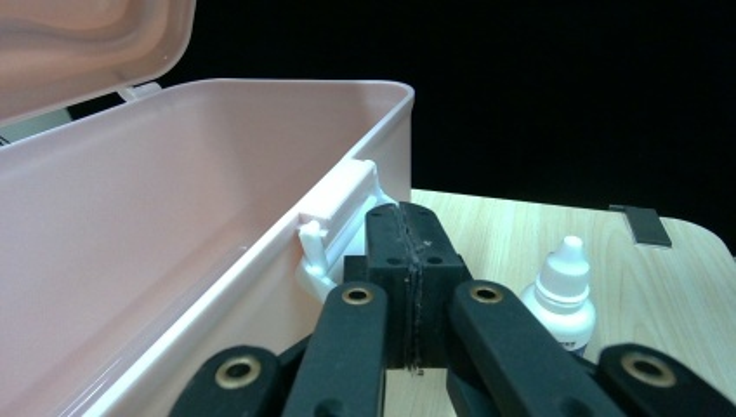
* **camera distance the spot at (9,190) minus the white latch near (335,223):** 7.6 cm
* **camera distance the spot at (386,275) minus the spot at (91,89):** -12.1 cm
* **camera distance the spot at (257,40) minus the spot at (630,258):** 57.0 cm
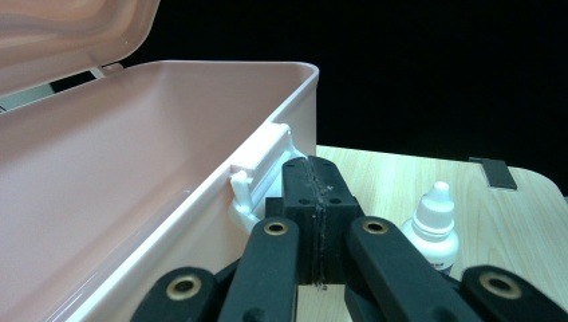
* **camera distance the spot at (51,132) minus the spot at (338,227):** 10.5 cm
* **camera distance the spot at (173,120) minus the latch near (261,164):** 17.5 cm
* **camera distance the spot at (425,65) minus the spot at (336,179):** 48.9 cm
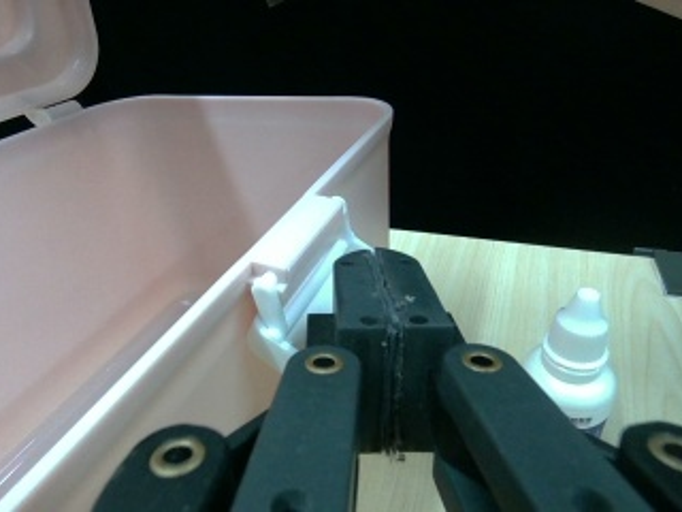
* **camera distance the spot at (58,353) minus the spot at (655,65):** -30.5 cm
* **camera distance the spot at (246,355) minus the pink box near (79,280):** -14.1 cm
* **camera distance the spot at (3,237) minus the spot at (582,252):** -11.5 cm
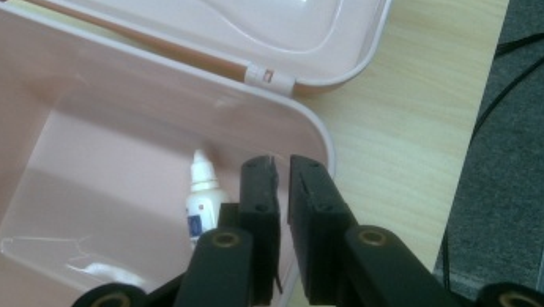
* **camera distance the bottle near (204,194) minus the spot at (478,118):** -66.6 cm
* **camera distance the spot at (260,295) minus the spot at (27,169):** -18.5 cm
